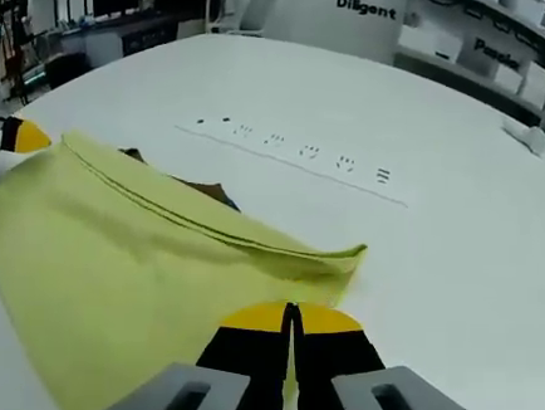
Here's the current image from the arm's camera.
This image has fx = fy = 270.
What's the distance to the spot at pixel (269, 213) from the camera position? I need it in centimetres.
about 21.6 cm

Need depth of the spot at pixel (132, 138) from the camera. I need it in centimetres.
about 28.4 cm

From the camera's point of view, is the spot at pixel (293, 228) or the spot at pixel (366, 88) farther away?
the spot at pixel (366, 88)

Which is further off, the spot at pixel (83, 332) or the spot at pixel (307, 214)?
the spot at pixel (307, 214)

I'd like the distance from the camera to the spot at pixel (124, 380). I need it in centimetres.
about 10.5 cm

